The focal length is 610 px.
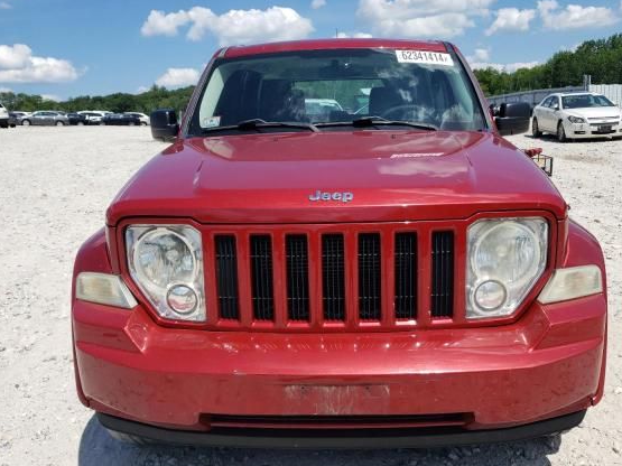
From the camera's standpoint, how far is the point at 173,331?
2151mm

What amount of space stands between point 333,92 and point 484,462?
213 centimetres

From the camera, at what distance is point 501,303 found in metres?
2.11

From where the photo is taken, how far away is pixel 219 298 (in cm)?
213

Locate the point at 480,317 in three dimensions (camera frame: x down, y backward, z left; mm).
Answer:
(294, -2102, -589)

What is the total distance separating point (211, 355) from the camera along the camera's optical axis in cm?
203

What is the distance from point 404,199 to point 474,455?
133cm

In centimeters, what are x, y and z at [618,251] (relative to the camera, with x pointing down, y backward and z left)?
(18, -577, -293)

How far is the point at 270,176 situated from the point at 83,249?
2.68ft

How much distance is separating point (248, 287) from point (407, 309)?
0.56m

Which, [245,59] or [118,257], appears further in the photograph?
[245,59]

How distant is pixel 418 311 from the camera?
2082 millimetres

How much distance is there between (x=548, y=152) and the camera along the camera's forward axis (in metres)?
15.3

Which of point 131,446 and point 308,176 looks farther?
point 131,446

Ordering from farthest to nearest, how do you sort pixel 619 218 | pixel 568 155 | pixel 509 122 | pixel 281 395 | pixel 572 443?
pixel 568 155 → pixel 619 218 → pixel 509 122 → pixel 572 443 → pixel 281 395

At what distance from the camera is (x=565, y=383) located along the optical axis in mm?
2024

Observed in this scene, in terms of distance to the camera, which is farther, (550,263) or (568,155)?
(568,155)

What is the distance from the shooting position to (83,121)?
217 feet

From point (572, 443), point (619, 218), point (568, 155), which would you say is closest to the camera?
point (572, 443)

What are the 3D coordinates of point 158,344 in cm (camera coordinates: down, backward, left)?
(38, -209, 52)

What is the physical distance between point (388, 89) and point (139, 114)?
212 feet

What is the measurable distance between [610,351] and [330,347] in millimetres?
2374

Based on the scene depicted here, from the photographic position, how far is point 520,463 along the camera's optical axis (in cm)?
259
